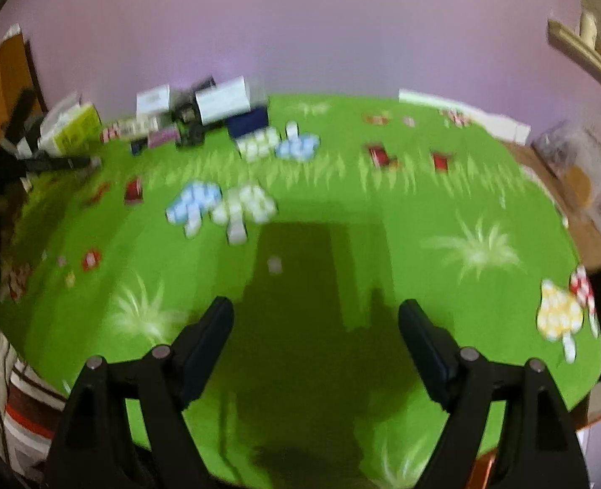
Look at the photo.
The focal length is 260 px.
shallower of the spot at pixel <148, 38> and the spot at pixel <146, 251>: The spot at pixel <146, 251>.
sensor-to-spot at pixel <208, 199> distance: 21.8 cm.
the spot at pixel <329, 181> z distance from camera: 22.5 cm.
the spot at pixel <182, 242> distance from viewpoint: 19.0 cm.
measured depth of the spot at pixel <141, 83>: 34.3 cm.
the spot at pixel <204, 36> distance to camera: 28.9 cm.
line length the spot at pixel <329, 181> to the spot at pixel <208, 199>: 11.0 cm.
